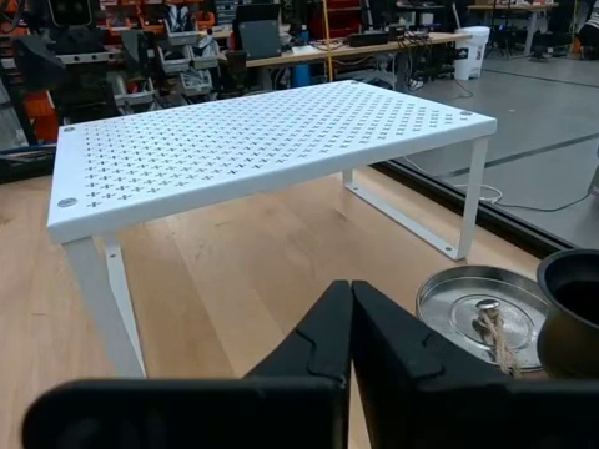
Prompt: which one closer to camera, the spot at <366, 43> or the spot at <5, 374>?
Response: the spot at <5, 374>

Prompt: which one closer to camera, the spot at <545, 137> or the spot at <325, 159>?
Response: the spot at <325, 159>

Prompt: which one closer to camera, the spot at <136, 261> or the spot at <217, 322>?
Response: the spot at <217, 322>

